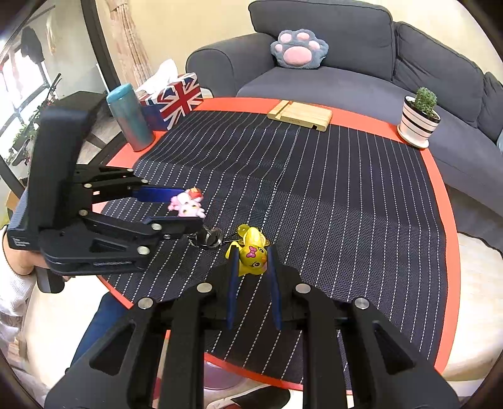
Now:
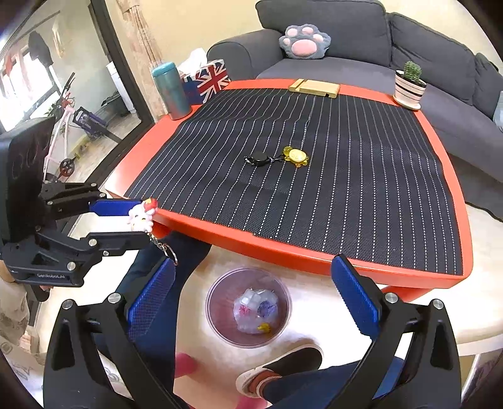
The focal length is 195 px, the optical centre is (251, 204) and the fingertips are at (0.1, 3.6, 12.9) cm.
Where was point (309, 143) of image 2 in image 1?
[276, 214]
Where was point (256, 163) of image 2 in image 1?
[201, 246]
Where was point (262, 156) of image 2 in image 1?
[211, 236]
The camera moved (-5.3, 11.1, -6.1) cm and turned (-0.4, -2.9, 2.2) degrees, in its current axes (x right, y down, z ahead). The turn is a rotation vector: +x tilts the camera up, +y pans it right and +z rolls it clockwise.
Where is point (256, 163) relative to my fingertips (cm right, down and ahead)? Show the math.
Same point in image 1: (201, 246)
Lens distortion: small
With the camera's turn undone = (201, 246) rotated by (0.4, 2.9, -2.2) degrees = (213, 246)
Parallax in y = 246 - 163 = 83 px
Pixels from centre = 246 - 204 = 42 px
Depth = (focal length · move down - pixels from centre · move ahead) / parallax = (195 · 11.1 - 42 · (-6.1)) / 83 = (2164.5 - (-256.2)) / 83 = 2420.7 / 83 = 29.2 cm
Right of the camera = (x - centre x) · depth / focal length = (256 - 251) · 29.2 / 195 = 0.7 cm
Down from the camera = (y - centre y) · depth / focal length = (163 - 204) · 29.2 / 195 = -6.1 cm
From the fingertips = (right, down, depth) - fingertips = (0.7, -6.1, 29.2) - (0.1, 3.6, 12.9) = (0.6, -9.7, 16.3) cm
Would the fingertips close on that exact spot? no
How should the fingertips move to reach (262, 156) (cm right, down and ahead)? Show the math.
Same point in image 1: (211, 236)
Lens distortion: small
With the camera's turn undone = (211, 236) rotated by (0.4, 2.9, -2.2) degrees = (222, 236)
Parallax in y = 236 - 156 = 80 px
Pixels from centre = 236 - 204 = 32 px
Depth = (focal length · move down - pixels from centre · move ahead) / parallax = (195 · 11.1 - 32 · (-6.1)) / 80 = (2164.5 - (-195.2)) / 80 = 2359.7 / 80 = 29.5 cm
Right of the camera ≈ 1.8 cm
Down from the camera ≈ -7.4 cm
From the fingertips = (right, down, depth) - fingertips = (1.8, -7.4, 29.5) - (0.1, 3.6, 12.9) = (1.7, -11.0, 16.6) cm
Would the fingertips close on that exact spot? no
